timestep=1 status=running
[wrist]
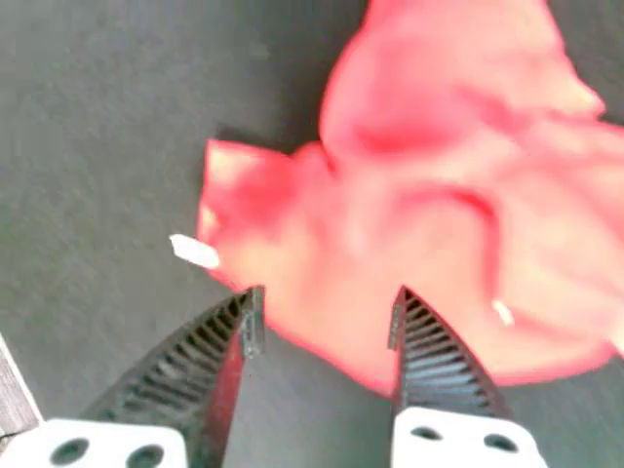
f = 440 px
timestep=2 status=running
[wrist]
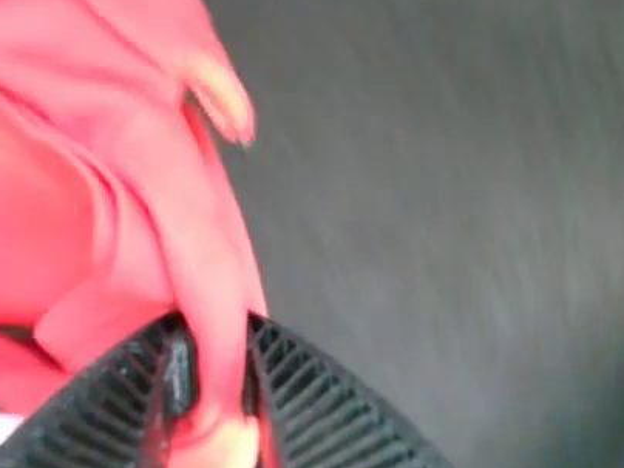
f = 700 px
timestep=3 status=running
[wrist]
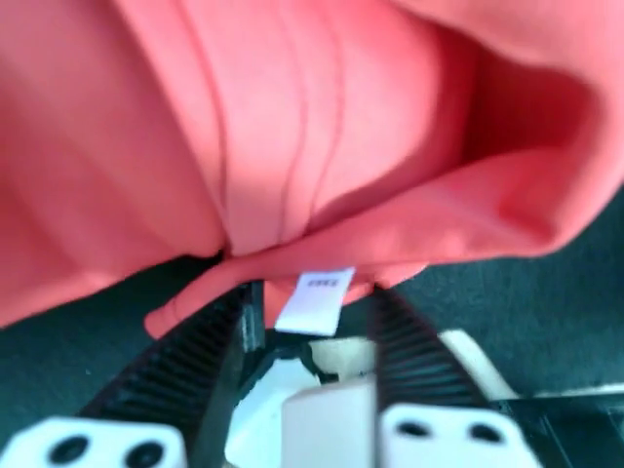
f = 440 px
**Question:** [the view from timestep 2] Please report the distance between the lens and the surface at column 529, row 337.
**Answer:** About 21.7 centimetres from the camera.

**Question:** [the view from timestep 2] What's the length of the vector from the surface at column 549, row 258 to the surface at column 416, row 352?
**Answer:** I'd say 5.0 centimetres.

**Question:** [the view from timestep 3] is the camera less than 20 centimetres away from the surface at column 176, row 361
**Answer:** yes

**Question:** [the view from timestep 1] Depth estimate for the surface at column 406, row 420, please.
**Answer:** I'd say 7.6 centimetres.

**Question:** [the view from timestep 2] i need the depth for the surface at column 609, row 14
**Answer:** Depth: 18.7 centimetres.

